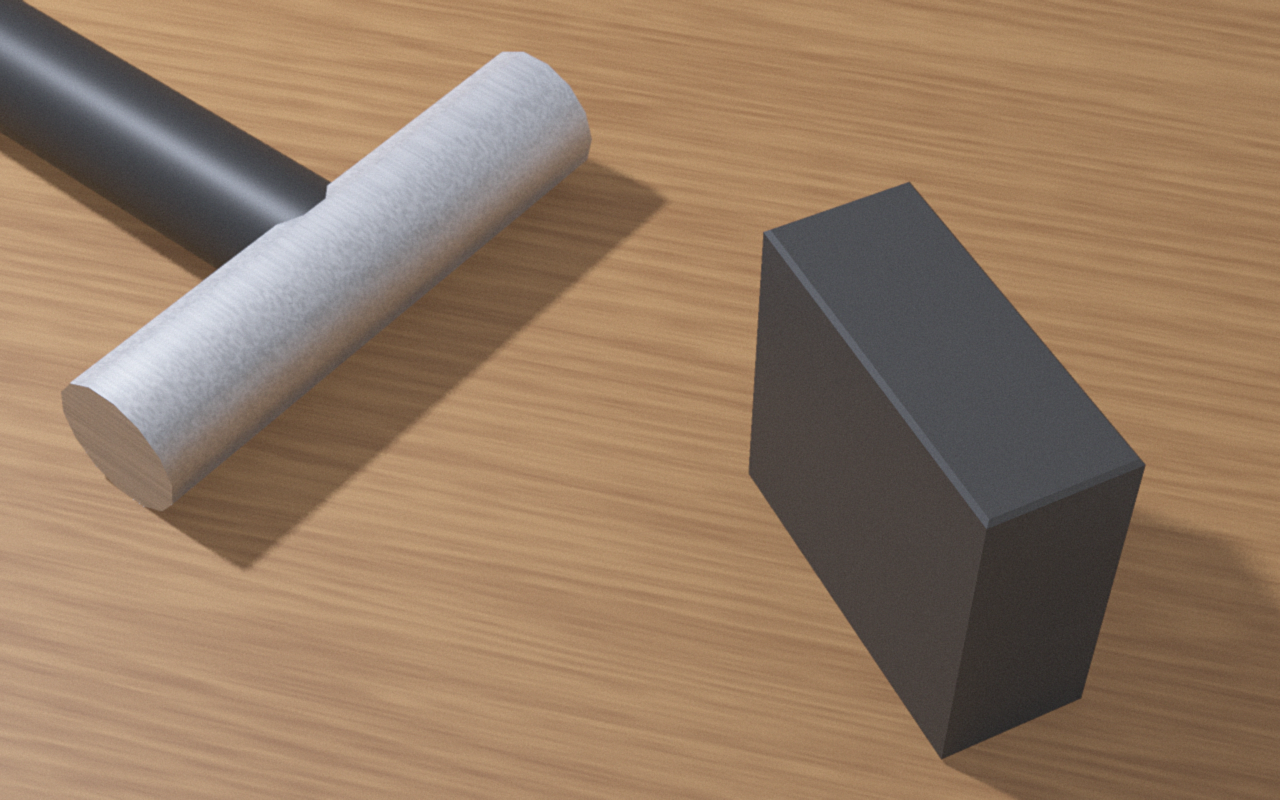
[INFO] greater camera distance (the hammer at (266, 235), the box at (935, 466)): The hammer
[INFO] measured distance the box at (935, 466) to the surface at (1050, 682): 0.05 meters
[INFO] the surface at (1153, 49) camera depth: 0.46 meters
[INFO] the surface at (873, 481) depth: 0.33 meters
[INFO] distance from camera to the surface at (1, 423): 0.39 meters
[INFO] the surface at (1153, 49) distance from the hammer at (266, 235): 0.19 meters
